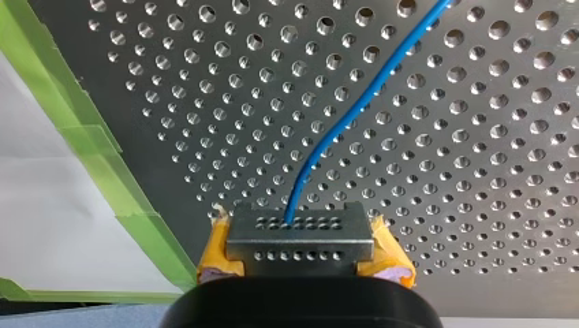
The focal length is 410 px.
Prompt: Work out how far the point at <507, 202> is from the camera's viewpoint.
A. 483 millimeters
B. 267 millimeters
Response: B. 267 millimeters

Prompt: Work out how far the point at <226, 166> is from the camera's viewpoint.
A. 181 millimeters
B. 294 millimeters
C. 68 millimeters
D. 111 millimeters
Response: B. 294 millimeters

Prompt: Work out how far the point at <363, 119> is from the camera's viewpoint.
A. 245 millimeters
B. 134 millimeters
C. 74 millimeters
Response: A. 245 millimeters

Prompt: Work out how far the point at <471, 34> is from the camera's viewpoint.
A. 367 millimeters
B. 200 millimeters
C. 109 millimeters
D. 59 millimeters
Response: B. 200 millimeters

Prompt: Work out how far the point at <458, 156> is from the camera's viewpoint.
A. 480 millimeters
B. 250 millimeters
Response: B. 250 millimeters

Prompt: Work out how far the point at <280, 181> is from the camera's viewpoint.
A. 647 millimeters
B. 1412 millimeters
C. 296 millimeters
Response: C. 296 millimeters

